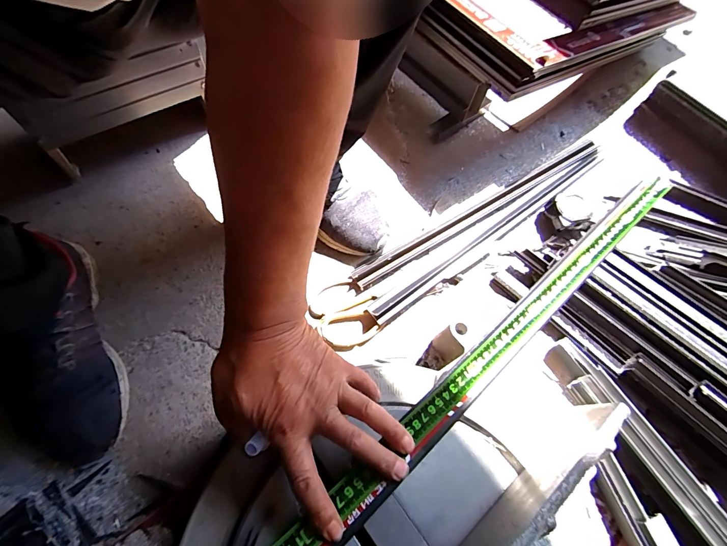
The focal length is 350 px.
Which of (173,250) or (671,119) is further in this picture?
(671,119)

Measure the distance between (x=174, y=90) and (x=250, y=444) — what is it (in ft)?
1.763

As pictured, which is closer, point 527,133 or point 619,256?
point 619,256

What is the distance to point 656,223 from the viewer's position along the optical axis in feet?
2.059

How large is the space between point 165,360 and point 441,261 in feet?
1.354

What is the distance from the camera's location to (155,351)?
452 millimetres

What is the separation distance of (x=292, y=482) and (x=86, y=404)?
10.71 inches

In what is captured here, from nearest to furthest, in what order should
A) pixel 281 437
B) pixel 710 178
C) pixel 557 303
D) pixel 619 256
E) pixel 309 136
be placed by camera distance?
pixel 309 136, pixel 281 437, pixel 557 303, pixel 619 256, pixel 710 178

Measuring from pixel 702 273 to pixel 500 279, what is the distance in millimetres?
329

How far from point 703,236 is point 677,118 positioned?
11.61 inches

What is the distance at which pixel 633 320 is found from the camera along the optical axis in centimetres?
47.4

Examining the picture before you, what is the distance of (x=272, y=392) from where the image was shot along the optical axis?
274 mm

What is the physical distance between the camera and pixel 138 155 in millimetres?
598

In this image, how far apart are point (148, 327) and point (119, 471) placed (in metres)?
0.167

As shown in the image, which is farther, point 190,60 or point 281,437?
point 190,60

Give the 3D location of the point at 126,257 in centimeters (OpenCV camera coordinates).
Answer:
(-34.7, -2.3, 51.2)

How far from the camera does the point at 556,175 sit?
0.657 metres

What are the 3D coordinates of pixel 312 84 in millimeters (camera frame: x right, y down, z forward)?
(-29, -108, 200)

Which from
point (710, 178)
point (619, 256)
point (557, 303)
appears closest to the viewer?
point (557, 303)

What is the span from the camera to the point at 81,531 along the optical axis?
36.4 centimetres

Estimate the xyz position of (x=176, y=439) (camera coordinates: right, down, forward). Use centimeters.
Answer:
(-21.9, 19.5, 40.9)

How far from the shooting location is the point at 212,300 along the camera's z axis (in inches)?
18.97

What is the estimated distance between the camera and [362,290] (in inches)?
19.77
